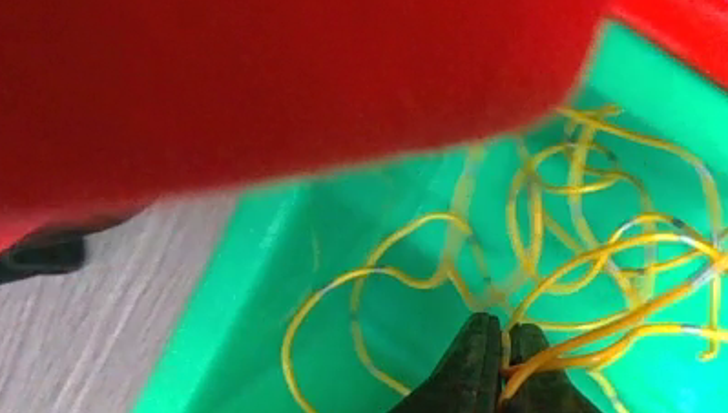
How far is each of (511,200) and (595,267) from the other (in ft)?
0.09

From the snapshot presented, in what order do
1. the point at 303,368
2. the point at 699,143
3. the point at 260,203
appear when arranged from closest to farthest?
the point at 699,143 → the point at 260,203 → the point at 303,368

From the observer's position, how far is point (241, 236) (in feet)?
0.48

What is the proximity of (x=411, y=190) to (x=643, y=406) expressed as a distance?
0.08 m

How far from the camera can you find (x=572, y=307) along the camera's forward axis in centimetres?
19.5

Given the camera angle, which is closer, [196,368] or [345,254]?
[196,368]

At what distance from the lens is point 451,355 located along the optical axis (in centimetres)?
12.1

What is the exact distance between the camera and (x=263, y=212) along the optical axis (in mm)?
143

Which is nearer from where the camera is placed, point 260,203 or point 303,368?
point 260,203

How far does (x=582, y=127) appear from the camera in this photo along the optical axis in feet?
0.61

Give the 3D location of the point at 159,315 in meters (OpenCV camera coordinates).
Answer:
(-0.062, 0.034, 0.259)

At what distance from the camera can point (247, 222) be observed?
145 mm

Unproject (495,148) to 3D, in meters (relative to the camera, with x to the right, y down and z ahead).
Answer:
(0.033, -0.014, 0.197)

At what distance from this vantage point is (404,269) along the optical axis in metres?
0.21

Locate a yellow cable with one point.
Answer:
[650,273]

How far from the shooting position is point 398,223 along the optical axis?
211 mm

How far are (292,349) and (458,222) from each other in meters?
0.05

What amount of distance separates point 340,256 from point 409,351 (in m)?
0.03
